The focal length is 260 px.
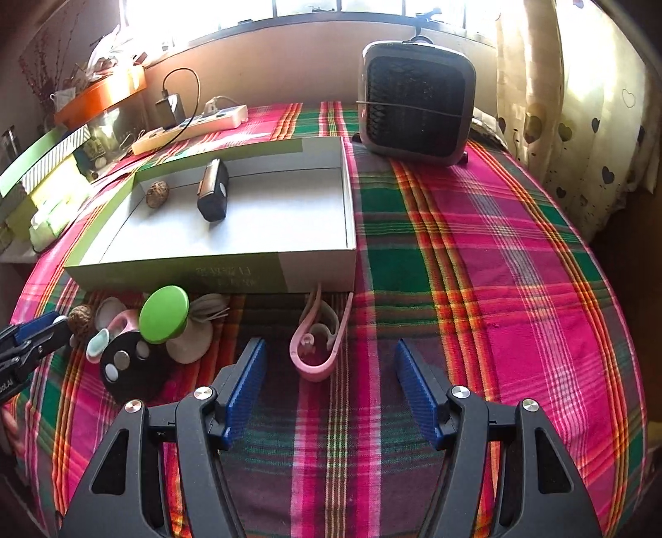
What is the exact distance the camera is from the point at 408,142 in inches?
8.69

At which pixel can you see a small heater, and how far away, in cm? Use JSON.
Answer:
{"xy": [416, 106], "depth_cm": 18.9}

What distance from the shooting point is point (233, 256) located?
0.120 metres

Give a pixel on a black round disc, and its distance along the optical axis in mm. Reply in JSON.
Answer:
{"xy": [123, 364], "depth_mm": 95}

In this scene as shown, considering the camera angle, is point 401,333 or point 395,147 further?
point 395,147

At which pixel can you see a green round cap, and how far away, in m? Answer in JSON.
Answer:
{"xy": [164, 315], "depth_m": 0.106}

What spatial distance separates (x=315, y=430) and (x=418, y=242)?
135 mm

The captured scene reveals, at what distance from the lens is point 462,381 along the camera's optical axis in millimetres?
110

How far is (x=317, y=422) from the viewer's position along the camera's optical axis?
0.104 metres

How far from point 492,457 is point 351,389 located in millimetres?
84

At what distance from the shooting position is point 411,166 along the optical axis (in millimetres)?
237

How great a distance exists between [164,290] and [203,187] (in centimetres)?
10.4

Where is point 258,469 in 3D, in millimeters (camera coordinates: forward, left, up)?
(89, 32, -88)

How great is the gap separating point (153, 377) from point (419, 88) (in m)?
0.296

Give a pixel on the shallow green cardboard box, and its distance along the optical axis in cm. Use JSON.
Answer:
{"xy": [177, 277], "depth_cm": 13.3}

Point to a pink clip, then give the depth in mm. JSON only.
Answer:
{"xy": [316, 373], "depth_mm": 110}

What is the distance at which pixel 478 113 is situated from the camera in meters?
0.297

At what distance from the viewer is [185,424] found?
57 mm

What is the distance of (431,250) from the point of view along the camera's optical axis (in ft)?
0.540

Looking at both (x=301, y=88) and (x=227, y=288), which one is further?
(x=301, y=88)

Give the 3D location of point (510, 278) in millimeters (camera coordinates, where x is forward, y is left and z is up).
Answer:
(147, -128, -1)

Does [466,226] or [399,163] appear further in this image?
[399,163]
